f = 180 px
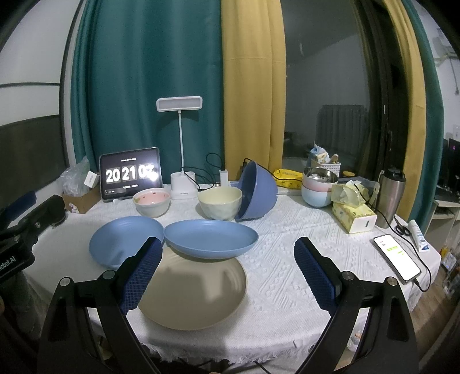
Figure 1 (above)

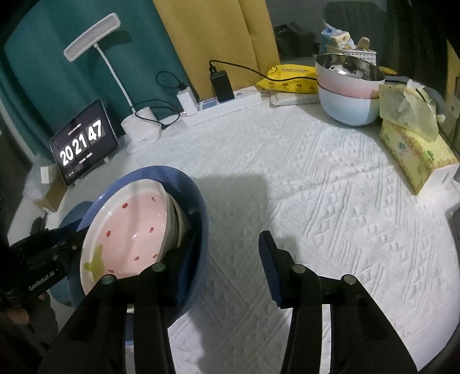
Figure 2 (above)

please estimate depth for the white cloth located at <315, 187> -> Around 7.5 in.
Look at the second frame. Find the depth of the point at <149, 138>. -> Around 15.6 in.
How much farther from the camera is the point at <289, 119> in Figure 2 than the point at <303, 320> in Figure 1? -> 3.8 in.
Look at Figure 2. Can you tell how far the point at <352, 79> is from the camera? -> Around 6.0 in.
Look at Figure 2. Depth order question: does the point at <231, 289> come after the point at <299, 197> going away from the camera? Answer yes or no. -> No.
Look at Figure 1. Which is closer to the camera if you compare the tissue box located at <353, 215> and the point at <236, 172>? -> The tissue box located at <353, 215>.
